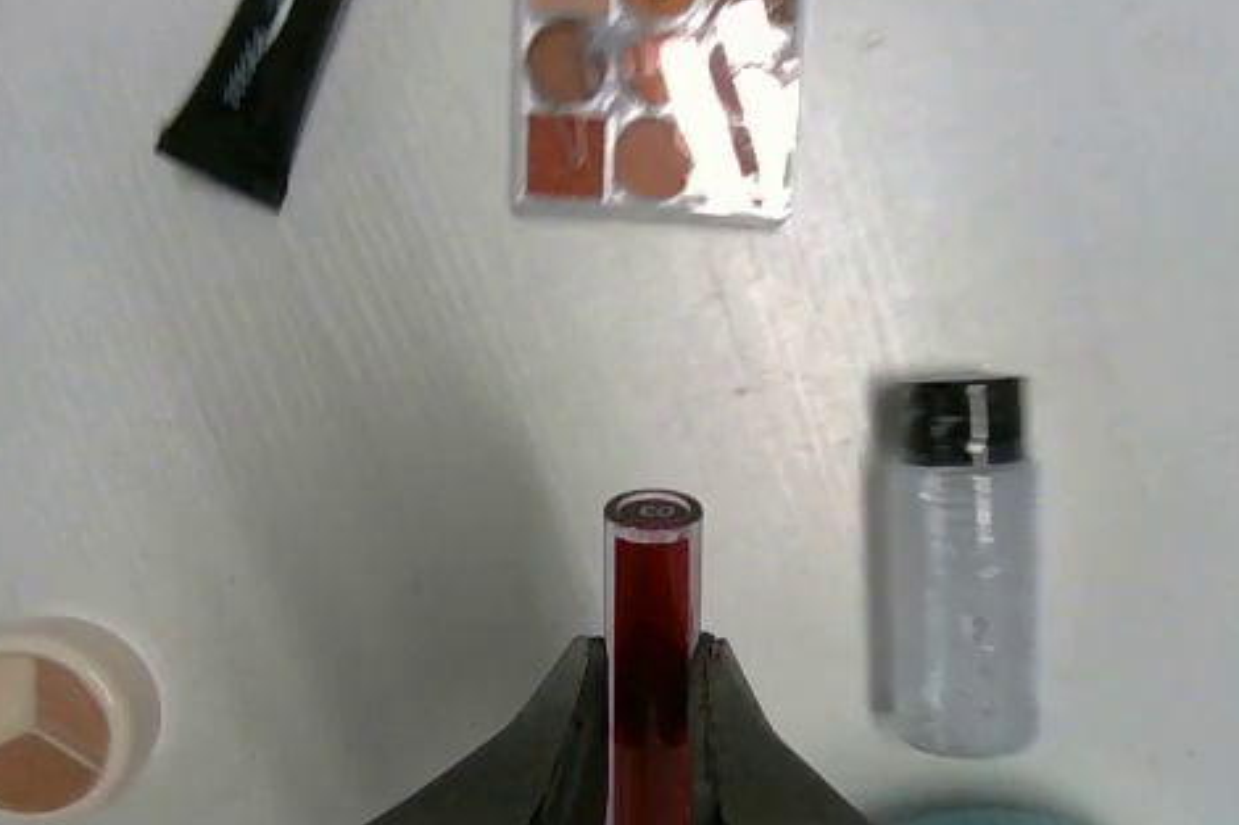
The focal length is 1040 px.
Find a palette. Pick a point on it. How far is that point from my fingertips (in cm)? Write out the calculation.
Where the fingertips would meet: pixel (655, 663), depth ≈ 14.9 cm
Palette: pixel (655, 30), depth ≈ 24.1 cm
Forward = object depth - fingertip depth = 24.1 - 14.9 = 9.2 cm
Right of the fingertips ≈ -0.4 cm
Down from the fingertips ≈ -13.8 cm
Straight-line distance = √(forward² + right² + down²) = √(9.2² + (-0.4)² + (-13.8)²) = 16.6 cm
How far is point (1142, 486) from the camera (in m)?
0.273
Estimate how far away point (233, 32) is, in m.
0.223
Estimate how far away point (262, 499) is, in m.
0.258
